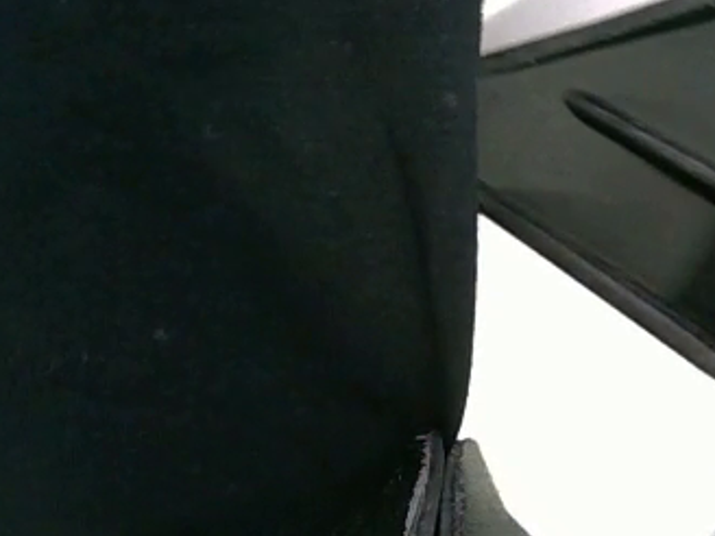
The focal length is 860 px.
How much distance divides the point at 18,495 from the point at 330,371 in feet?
0.179

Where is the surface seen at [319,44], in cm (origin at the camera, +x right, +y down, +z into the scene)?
(-0.5, -3.4, 13.9)

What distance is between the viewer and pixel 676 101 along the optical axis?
0.435 ft

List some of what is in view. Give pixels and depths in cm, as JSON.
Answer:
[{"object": "fabric", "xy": [116, 192], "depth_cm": 13.9}]

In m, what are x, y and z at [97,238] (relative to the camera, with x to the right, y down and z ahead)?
(-0.040, -0.004, 0.140)

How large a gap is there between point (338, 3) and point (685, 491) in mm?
187

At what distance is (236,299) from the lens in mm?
148

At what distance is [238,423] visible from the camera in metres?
0.154

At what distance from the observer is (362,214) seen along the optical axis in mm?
148

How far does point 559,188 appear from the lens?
14.5 cm

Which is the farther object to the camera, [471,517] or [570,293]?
[570,293]

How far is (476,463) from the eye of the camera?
12.6 centimetres

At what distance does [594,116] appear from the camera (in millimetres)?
140

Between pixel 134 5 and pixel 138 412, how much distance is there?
64 millimetres

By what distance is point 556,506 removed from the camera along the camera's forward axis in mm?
221

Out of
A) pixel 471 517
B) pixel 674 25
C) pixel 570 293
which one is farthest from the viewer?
pixel 570 293

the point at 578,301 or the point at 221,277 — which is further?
the point at 578,301

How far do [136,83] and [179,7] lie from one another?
0.013 meters
